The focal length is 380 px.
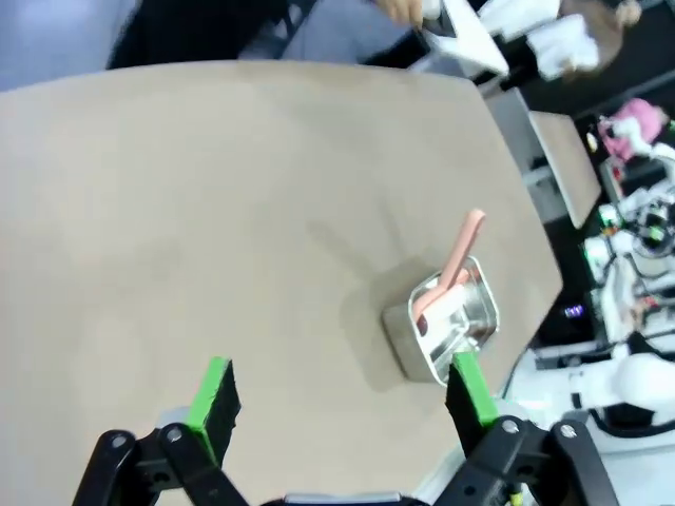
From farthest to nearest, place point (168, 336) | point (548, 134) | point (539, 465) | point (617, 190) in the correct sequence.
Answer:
point (617, 190) > point (548, 134) > point (168, 336) > point (539, 465)

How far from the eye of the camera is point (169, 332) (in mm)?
303

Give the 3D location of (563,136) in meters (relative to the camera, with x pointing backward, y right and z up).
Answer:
(-1.836, 1.286, 0.692)

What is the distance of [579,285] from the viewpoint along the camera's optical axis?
5.137 feet

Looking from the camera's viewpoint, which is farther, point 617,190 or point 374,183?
point 617,190

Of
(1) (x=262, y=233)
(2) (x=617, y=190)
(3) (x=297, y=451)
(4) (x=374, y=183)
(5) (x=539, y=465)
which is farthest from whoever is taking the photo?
(2) (x=617, y=190)

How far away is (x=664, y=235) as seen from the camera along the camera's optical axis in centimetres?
64.0

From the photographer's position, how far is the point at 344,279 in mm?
438

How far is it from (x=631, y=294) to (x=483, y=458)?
2.636m

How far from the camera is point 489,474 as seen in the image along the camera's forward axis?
7.6cm

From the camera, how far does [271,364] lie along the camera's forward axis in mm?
355

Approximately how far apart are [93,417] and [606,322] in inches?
76.45

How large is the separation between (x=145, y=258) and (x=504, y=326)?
22.92 inches

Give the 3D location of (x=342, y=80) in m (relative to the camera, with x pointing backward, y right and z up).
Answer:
(-0.541, 0.008, 0.270)

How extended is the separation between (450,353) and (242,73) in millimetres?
462

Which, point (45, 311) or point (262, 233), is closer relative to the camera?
point (45, 311)

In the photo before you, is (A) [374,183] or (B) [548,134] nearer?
(A) [374,183]

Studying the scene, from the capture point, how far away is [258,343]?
35.3 centimetres

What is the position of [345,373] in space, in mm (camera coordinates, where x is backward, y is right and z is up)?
(-404, 9, -125)

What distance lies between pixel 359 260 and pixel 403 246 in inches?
3.51

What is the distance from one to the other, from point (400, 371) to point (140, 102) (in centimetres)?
42.5

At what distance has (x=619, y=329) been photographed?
158.8cm

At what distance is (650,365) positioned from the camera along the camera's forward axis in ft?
1.914
